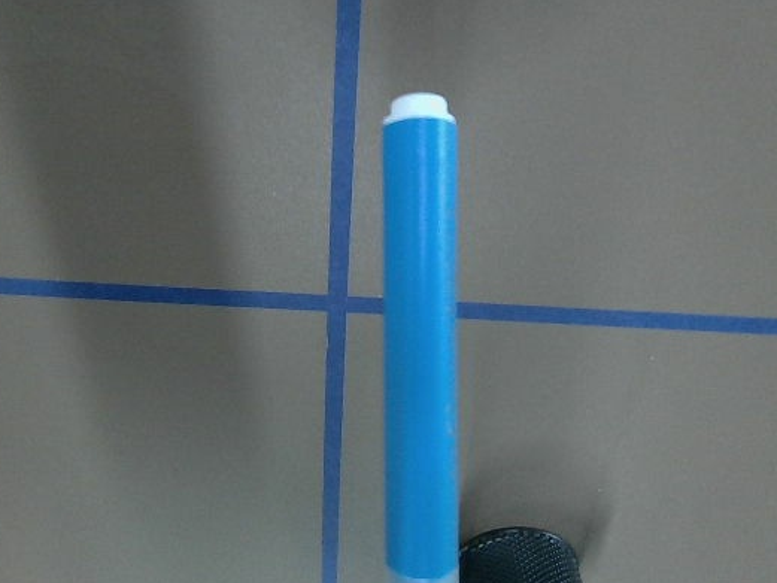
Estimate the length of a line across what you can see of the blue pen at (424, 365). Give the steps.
Physical size: about 1.2 cm
Endpoints: (385, 365), (455, 365)
Apparent size = 455 - 385 = 70 px
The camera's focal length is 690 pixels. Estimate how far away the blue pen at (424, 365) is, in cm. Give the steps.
Depth = focal length * physical size / apparent size = 690 * 1.2 / 70 = 11.8 cm
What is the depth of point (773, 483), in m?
0.400
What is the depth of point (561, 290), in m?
0.343
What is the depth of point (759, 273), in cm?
33.5
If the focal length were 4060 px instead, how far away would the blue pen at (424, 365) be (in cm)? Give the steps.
Depth = focal length * physical size / apparent size = 4060 * 1.2 / 70 = 69.6 cm
